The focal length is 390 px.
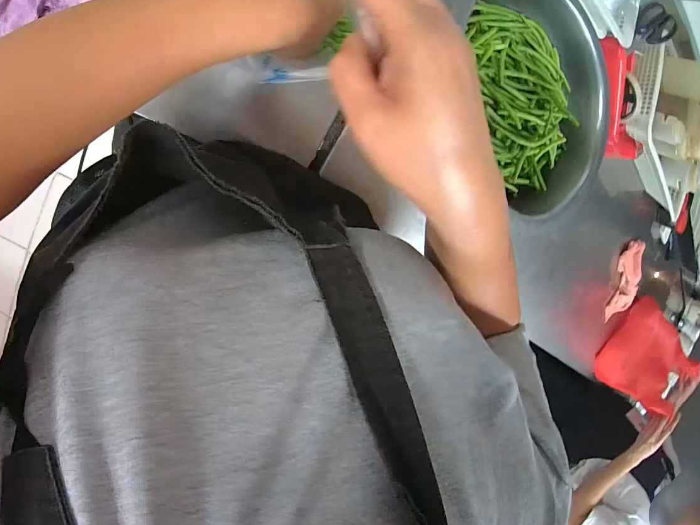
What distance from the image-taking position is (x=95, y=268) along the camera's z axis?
0.140 m

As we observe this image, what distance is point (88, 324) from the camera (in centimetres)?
12.4

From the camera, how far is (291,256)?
0.198 meters

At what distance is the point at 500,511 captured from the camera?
0.161 meters

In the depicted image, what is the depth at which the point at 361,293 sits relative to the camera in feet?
0.604

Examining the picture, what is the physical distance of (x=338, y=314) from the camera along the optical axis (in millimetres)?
173

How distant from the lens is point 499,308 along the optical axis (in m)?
0.278

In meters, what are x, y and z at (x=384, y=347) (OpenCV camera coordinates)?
(0.017, 0.038, 0.173)

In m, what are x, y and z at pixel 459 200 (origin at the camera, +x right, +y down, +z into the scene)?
(0.053, -0.028, 0.178)

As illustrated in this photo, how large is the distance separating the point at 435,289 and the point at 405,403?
0.222 feet

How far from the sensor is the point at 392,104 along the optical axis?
5.98 inches

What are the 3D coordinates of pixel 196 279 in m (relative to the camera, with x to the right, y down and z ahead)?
(-0.067, 0.008, 0.162)

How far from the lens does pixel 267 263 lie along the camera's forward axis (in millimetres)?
188
